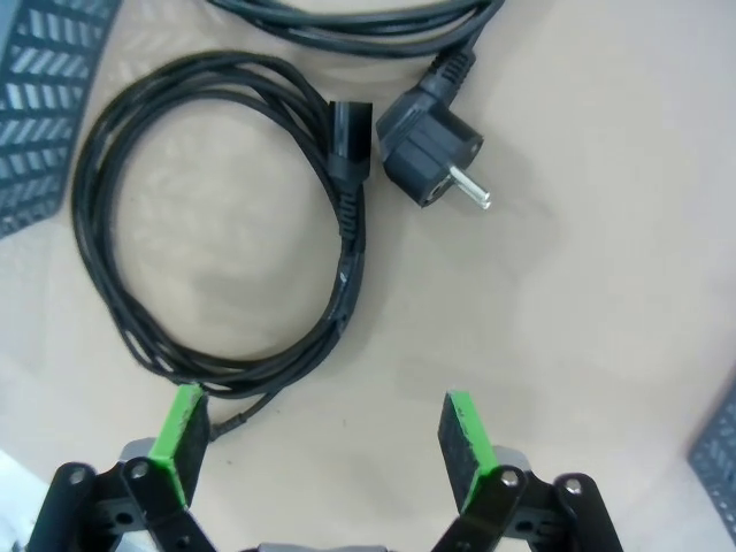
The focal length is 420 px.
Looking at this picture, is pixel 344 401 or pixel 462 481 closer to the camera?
pixel 462 481

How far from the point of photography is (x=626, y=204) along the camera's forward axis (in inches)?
6.83

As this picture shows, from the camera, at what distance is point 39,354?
9.00 inches

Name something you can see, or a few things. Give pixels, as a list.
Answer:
- power cord (219, 266)

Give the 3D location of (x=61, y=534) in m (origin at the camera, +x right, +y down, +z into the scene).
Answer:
(-0.067, 0.054, 0.061)

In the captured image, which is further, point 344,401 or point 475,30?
point 344,401

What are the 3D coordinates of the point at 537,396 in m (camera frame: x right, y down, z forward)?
(0.092, 0.060, 0.209)

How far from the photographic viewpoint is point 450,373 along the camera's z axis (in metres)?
0.207

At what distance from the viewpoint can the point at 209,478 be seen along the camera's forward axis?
0.247m

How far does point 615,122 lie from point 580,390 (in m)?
0.142

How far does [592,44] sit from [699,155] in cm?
8.2

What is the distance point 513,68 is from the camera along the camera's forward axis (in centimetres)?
16.0

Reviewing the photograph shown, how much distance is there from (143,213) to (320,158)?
99 millimetres

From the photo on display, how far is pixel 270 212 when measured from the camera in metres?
0.188

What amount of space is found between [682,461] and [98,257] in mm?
399

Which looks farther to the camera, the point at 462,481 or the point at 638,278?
the point at 638,278

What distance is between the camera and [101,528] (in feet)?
0.258

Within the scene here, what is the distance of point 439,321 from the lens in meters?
0.199
